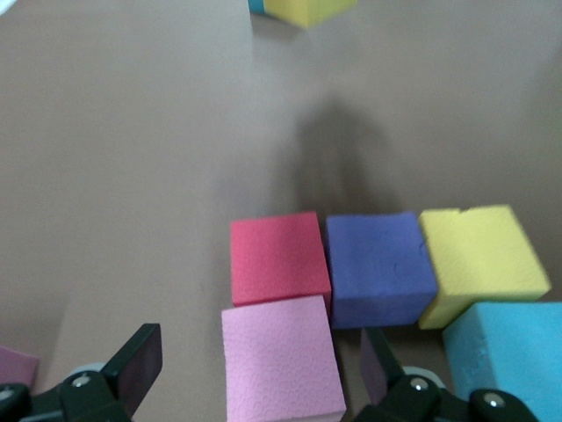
If the camera image is displayed rotated a half-turn, which side, right or left, would the pale pink block located at (18, 367) be on relative to the purple block located at (383, 277)? right
In a horizontally flipped, selfie-style version of this photo, is the pale pink block located at (18, 367) on the left or right? right
Of the left or right border of the picture, which does the purple block located at (383, 277) sit away from? left
